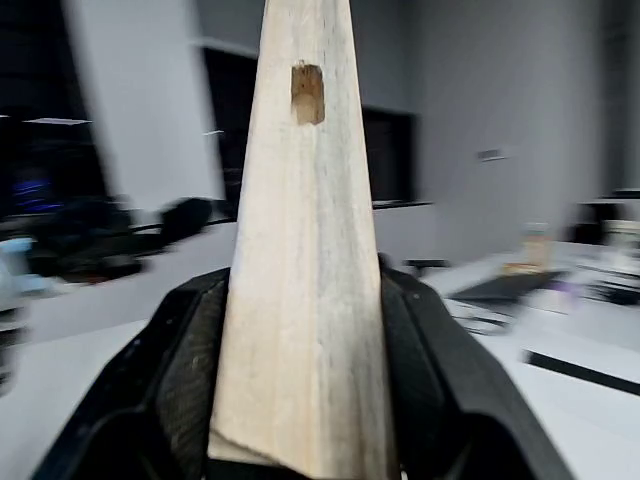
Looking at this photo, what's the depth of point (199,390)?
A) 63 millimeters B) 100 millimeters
A

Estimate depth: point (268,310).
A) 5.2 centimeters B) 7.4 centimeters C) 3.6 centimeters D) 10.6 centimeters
B

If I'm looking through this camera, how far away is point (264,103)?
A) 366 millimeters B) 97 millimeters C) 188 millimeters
B

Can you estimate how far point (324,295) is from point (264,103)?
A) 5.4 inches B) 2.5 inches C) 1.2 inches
B

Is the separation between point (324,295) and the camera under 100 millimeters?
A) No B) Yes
B

